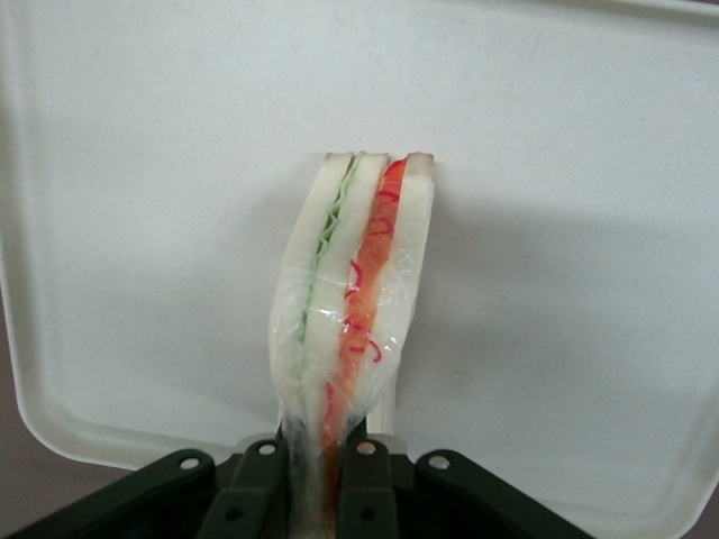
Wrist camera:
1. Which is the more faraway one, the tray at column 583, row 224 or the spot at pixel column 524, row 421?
That's the spot at pixel column 524, row 421.
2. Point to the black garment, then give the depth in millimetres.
The camera can't see the black garment from here.
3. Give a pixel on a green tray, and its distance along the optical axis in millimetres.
There isn't a green tray in this view.
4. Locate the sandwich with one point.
column 358, row 303
